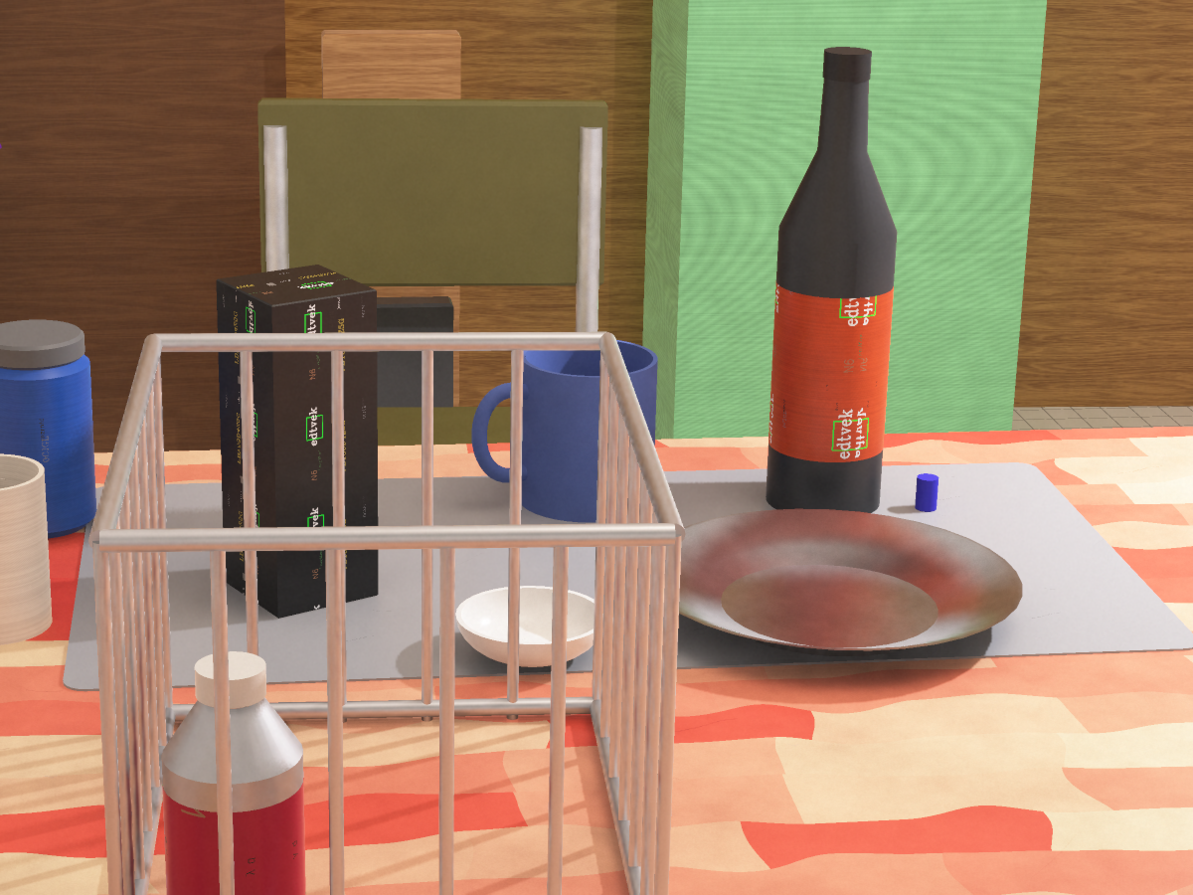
From the camera, how far is the plate seen at (841,581)? Use meters. 1.49 meters
what is distance of the jar seen at (51,415) to the camera
Use meters. 1.51 meters
i need the depth for the mug seen at (23,551)
Use meters. 1.38 meters
